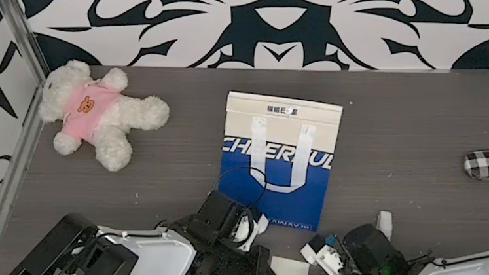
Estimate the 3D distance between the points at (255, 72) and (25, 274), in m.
0.85
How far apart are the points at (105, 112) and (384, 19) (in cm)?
66.4
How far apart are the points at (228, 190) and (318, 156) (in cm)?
17.0
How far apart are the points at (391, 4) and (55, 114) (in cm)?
79.3
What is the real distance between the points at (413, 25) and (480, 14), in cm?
14.9
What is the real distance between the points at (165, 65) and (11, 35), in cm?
35.3
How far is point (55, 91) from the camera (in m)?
1.05
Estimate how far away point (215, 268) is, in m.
0.79
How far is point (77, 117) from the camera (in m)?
1.05
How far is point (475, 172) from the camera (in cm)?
101.4
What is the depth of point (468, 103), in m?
1.19
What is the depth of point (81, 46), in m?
1.20
